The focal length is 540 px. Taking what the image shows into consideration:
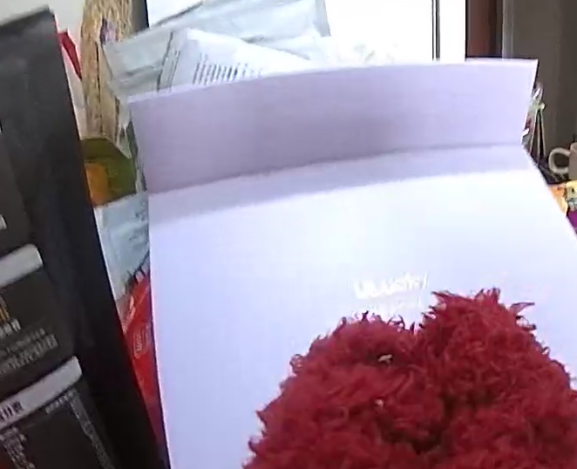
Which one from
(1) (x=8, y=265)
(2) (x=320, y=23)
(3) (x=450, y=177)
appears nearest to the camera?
(1) (x=8, y=265)

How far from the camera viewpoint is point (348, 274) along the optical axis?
250 mm

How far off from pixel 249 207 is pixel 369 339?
0.673 feet

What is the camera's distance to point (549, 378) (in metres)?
0.064

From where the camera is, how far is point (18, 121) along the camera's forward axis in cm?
18.5

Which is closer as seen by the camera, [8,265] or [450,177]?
[8,265]

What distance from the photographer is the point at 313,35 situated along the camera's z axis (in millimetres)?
422

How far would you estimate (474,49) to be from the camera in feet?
11.558

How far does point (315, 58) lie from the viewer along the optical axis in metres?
0.409

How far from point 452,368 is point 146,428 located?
20.3 centimetres

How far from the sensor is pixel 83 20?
0.382 metres

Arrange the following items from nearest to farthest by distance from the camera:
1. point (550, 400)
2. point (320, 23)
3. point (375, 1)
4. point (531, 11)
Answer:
point (550, 400) → point (320, 23) → point (375, 1) → point (531, 11)

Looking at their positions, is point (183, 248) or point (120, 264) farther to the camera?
point (120, 264)

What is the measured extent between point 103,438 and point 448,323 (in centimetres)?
19.1

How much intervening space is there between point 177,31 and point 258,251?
253mm

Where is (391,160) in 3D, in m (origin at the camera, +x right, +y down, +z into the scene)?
(0.057, -0.042, 0.297)

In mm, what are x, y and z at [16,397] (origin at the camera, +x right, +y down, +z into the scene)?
(-111, 57, 186)

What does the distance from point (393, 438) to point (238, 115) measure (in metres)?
0.236

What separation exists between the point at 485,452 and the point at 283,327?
0.595 ft

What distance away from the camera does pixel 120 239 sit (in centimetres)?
39.8

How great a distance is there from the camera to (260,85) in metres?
0.269

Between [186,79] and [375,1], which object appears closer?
[186,79]

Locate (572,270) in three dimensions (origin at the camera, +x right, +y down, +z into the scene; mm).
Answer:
(144, 14, 247)
